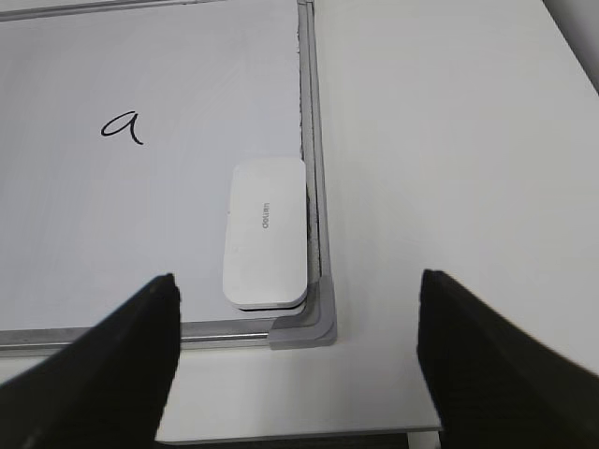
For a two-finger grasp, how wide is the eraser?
Probably around 6.2 cm.
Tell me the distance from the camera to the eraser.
Depth: 35.0 cm.
